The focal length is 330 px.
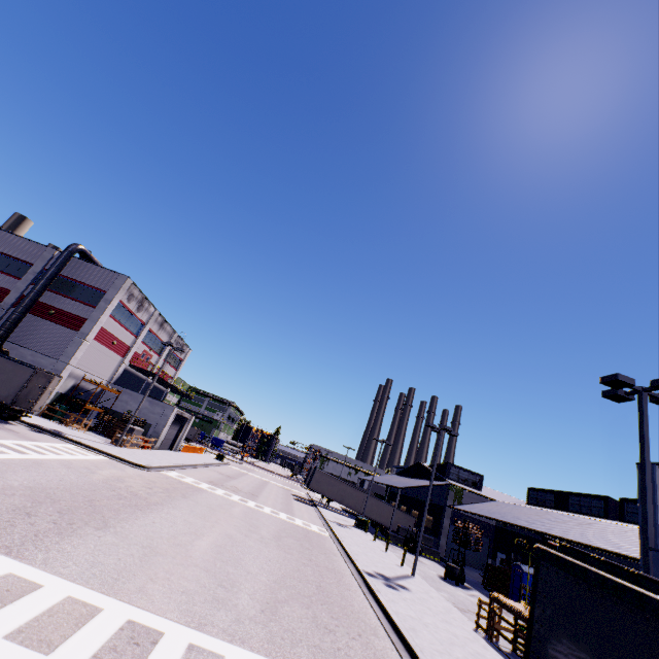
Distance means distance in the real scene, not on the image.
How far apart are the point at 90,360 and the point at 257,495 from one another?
71.9 feet

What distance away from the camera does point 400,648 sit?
1059 cm

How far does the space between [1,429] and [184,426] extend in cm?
2474

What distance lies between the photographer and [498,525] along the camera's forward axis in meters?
38.1

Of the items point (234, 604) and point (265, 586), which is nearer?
point (234, 604)

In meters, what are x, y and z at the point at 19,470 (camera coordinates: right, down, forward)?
(-13.21, 5.98, 14.02)

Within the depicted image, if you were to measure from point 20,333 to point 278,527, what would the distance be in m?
30.2

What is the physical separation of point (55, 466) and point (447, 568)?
27.1 meters

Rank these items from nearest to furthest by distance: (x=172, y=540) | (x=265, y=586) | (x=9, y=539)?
(x=9, y=539), (x=265, y=586), (x=172, y=540)

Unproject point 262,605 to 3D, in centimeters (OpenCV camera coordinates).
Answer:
(-206, 845, 1007)

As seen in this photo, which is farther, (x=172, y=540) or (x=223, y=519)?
(x=223, y=519)

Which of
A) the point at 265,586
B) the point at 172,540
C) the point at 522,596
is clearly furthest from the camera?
the point at 522,596

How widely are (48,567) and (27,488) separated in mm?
6377

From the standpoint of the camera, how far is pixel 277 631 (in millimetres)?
8922

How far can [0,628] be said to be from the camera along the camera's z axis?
5.64 m

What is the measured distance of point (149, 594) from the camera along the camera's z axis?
8375 millimetres

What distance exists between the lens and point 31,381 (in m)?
22.5

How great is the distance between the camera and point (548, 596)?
309 centimetres

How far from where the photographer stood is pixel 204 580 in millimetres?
10328

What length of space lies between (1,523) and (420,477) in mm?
48810

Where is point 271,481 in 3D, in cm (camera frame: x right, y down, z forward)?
(-1027, 2681, 5816)

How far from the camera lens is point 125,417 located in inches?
1396

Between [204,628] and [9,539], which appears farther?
[9,539]
